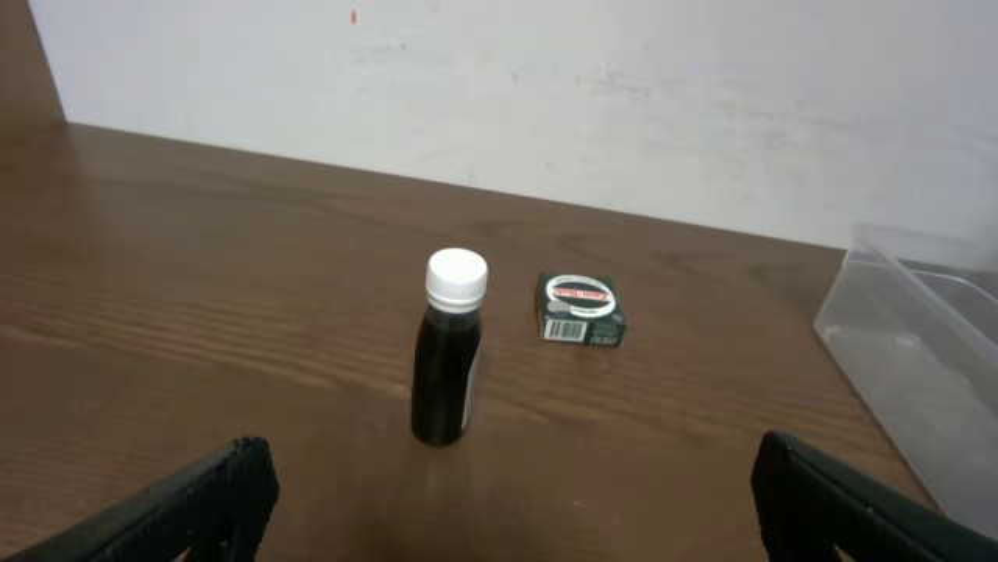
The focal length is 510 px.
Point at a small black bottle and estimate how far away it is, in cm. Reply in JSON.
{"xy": [448, 344], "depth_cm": 25.8}
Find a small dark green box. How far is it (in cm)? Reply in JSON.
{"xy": [580, 314], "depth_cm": 37.9}
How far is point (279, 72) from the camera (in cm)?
55.5
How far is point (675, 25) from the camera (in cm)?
50.1
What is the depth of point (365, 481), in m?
0.268
